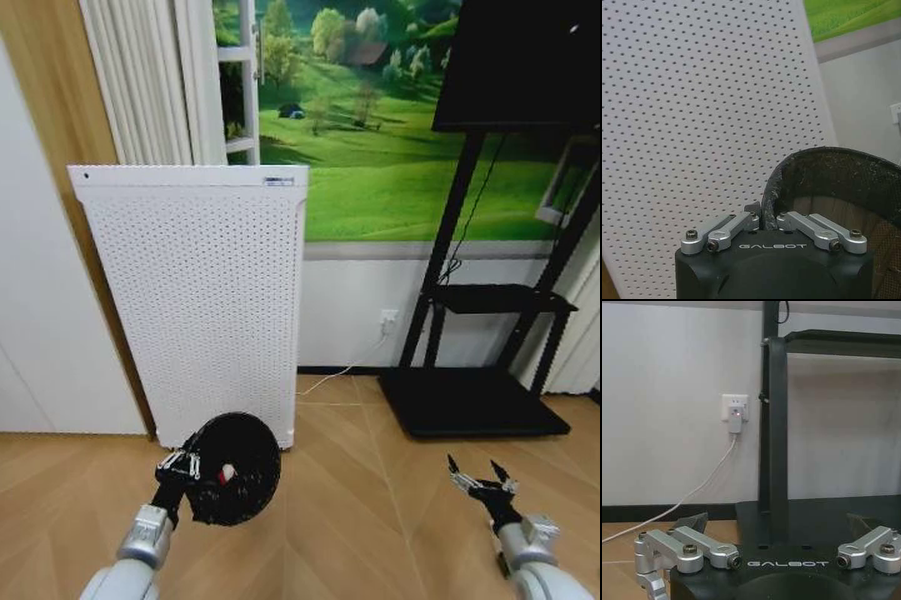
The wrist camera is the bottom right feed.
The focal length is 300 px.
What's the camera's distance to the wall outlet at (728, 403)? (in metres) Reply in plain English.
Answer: Around 0.967 metres.
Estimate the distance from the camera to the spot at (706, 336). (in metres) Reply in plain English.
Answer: I'd say 0.925 metres.
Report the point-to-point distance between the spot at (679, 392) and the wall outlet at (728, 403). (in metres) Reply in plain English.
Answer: It comes to 0.159 metres.
